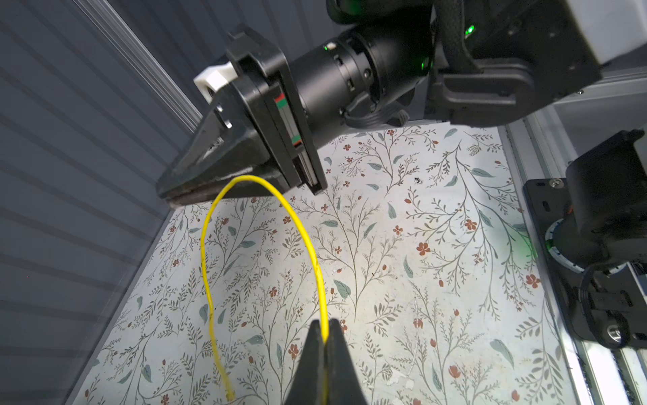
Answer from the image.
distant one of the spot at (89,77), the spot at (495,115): the spot at (89,77)
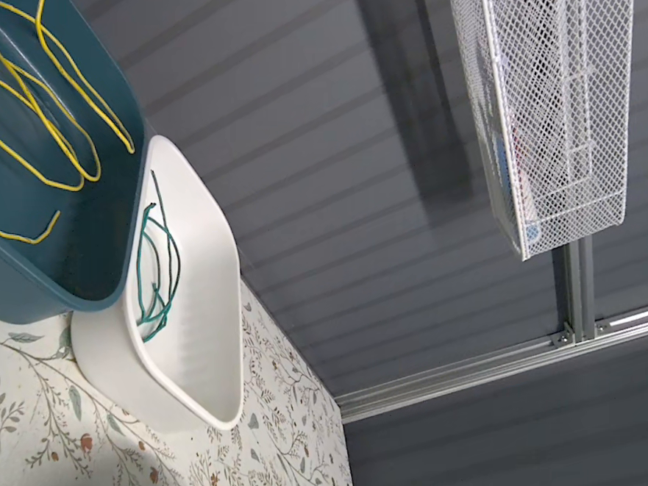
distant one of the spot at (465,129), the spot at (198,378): the spot at (465,129)
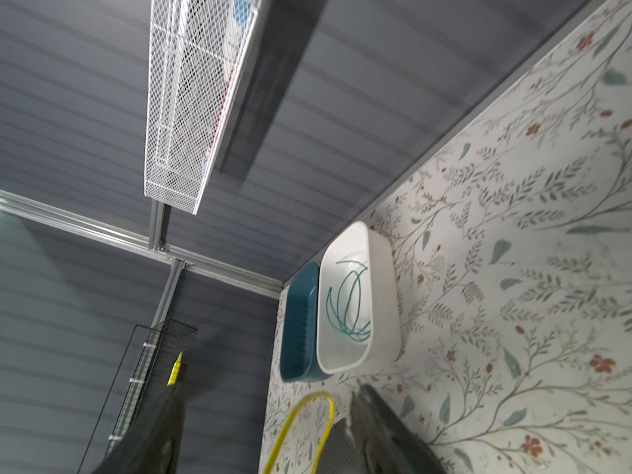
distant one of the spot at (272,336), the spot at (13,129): the spot at (272,336)
